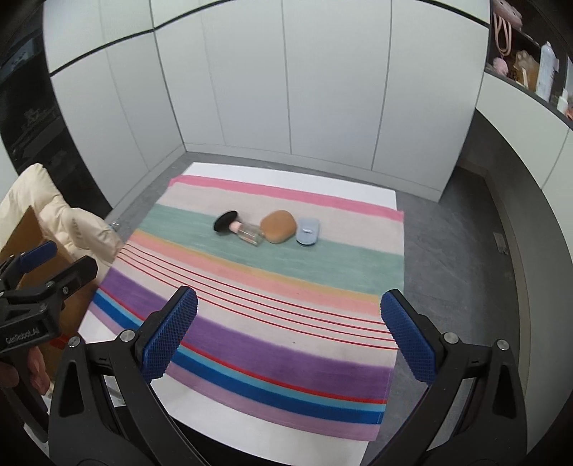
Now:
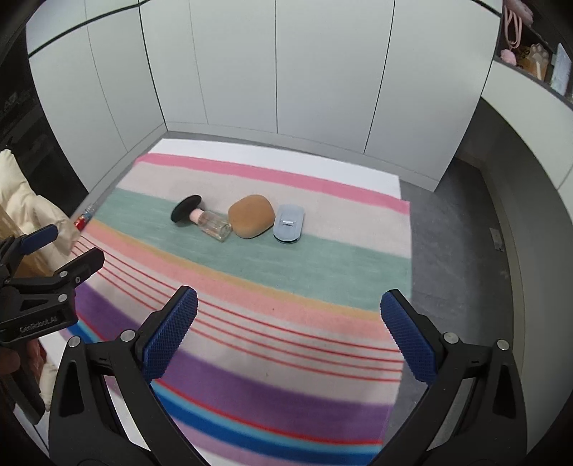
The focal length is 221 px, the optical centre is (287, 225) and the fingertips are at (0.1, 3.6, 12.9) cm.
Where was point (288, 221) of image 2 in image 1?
[307, 229]
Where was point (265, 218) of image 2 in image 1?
[289, 228]
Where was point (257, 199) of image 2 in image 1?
[282, 213]
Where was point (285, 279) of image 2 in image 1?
[306, 272]
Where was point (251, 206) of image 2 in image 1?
[278, 219]
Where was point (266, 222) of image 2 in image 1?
[290, 231]
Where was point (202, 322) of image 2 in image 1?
[242, 305]
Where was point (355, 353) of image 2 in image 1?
[360, 326]
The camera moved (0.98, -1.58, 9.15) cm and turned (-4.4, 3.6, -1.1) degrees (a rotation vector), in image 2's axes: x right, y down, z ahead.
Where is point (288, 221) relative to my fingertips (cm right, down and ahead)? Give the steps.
In image 1: (307, 229)
Lens distortion: small
Without the rotation = (307, 229) rotated by (4.4, -3.6, 1.1) degrees = (293, 212)
Parallax in y = 212 − 221 = -9 px, too small to triangulate
Depth by eye ≈ 29.2 cm
Right of the camera = (x − centre x) × depth / focal length = (288 − 287) × 29.2 / 221 = 0.1 cm
Down from the camera = (y − centre y) × depth / focal length = (221 − 225) × 29.2 / 221 = -0.5 cm
Offset = (right, down, depth) − fingertips = (0.1, -0.5, 29.2) − (0.1, 3.6, 12.9) = (0.0, -4.1, 16.3) cm
If I closed now, would that point be between the fingertips? no
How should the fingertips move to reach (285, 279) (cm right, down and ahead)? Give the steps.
In image 1: (306, 272)
Lens distortion: small
Without the rotation = (306, 272) rotated by (4.4, -3.6, 1.1) degrees = (291, 255)
Parallax in y = 255 − 279 = -24 px
Pixels from centre = 255 − 225 = 30 px
Depth = (focal length × move down − pixels from centre × move ahead) / parallax = (221 × (-1.58) − 30 × 9.15) / (-24) = (-349.18 − 274.5) / (-24) = -623.68 / (-24) = 26.0 cm
Right of the camera ≈ -0.2 cm
Down from the camera ≈ 6.6 cm
Offset = (right, down, depth) − fingertips = (-0.2, 6.6, 26.0) − (0.1, 3.6, 12.9) = (-0.3, 3.0, 13.1) cm
If I closed now, would that point be between the fingertips? no
